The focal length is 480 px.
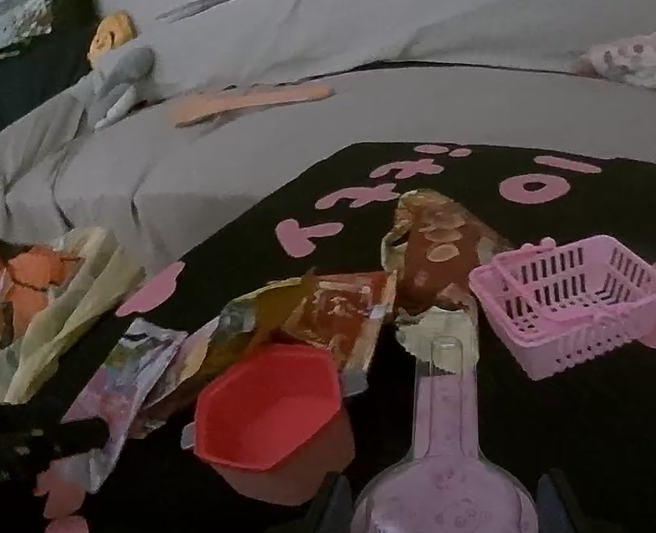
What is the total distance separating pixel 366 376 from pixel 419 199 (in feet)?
0.471

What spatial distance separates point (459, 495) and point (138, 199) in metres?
0.894

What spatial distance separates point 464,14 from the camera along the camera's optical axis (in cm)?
94.0

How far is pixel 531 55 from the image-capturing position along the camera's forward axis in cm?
88.5

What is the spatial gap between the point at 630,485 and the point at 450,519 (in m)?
0.080

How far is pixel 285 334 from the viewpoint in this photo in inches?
8.67

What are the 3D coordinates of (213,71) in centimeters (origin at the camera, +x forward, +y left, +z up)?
(144.3, 39.1, 63.1)

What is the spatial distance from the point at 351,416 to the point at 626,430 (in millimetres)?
120

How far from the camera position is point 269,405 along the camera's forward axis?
20.0 cm

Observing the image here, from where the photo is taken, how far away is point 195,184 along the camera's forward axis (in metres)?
0.791

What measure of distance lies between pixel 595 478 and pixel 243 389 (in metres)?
0.150

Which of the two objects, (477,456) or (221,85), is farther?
(221,85)

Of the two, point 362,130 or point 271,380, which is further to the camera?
point 362,130

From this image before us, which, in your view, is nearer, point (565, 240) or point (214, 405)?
point (214, 405)

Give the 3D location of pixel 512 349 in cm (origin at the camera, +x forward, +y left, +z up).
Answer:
(19.8, -8.0, -3.5)

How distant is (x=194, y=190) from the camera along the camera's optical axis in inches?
30.52

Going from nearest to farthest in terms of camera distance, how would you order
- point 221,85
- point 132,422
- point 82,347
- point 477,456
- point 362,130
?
1. point 477,456
2. point 132,422
3. point 82,347
4. point 362,130
5. point 221,85

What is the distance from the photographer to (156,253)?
93.3cm

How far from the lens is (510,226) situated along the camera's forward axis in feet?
1.027

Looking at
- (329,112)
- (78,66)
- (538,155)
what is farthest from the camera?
(78,66)

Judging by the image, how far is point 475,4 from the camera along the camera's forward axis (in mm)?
916

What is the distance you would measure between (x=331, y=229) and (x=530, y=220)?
5.96 inches

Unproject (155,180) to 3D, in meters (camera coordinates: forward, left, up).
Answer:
(0.899, 0.343, 0.178)
